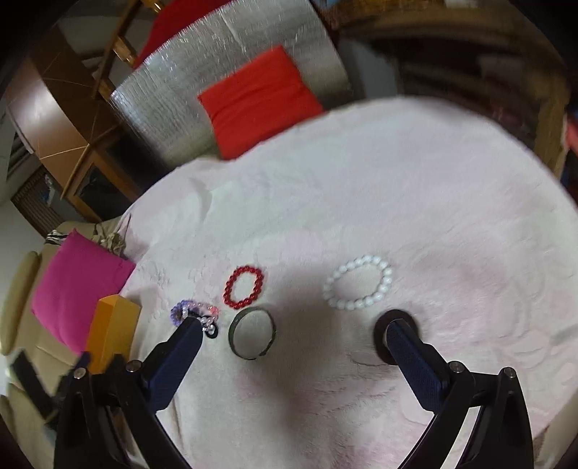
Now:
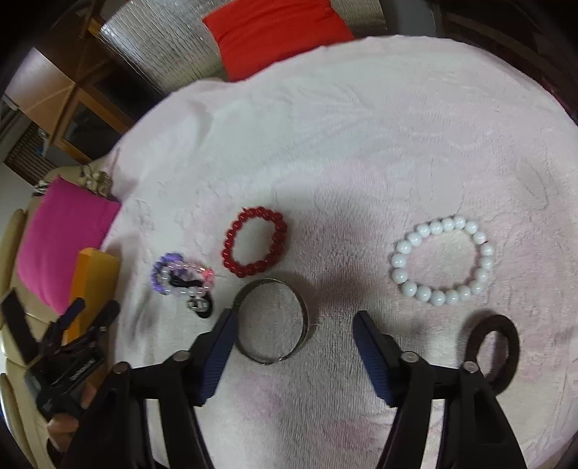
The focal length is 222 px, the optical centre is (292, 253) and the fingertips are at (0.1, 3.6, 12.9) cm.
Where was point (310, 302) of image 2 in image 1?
[277, 319]
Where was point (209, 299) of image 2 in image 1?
[215, 326]
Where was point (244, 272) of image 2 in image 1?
[238, 306]
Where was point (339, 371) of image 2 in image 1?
[294, 359]
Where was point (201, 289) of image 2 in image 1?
[209, 319]
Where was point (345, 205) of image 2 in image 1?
[297, 259]
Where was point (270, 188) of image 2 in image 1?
[253, 253]
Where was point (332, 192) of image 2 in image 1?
[290, 252]
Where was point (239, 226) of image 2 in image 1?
[234, 278]
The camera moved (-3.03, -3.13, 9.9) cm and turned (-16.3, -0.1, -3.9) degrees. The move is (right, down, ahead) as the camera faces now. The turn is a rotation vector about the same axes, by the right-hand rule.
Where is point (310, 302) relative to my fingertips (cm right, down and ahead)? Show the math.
In image 1: (277, 319)
Lens distortion: small
Corrected for the turn = (277, 319) rotated by (16.3, 0.1, 3.9) degrees = (276, 253)
Shift in y = 253 - 302 = -49 px
Pixels from centre = 253 - 253 = 0 px
Depth = (focal length · move down - pixels from centre · move ahead) / shift = (222 · (-3.13) - 0 · 9.9) / (-49) = (-694.86 - 0) / (-49) = -694.86 / (-49) = 14.2 cm
Right of the camera = (x - centre x) · depth / focal length = (310 - 292) · 14.2 / 222 = 1.2 cm
Down from the camera = (y - centre y) · depth / focal length = (302 - 253) · 14.2 / 222 = 3.1 cm
From the fingertips = (right, down, depth) - fingertips = (1.2, 3.1, 14.2) - (0.1, 3.6, 12.9) = (1.1, -0.5, 1.3) cm
Would closing now pinch that exact spot? maybe
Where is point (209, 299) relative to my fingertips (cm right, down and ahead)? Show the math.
In image 1: (215, 326)
Lens distortion: too large to triangulate
Depth ≈ 18.1 cm
Right of the camera ≈ -7.2 cm
Down from the camera ≈ 4.0 cm
From the fingertips = (right, down, depth) - fingertips = (-7.2, 4.0, 18.1) - (0.1, 3.6, 12.9) = (-7.3, 0.4, 5.2) cm
Would closing now pinch that exact spot? no
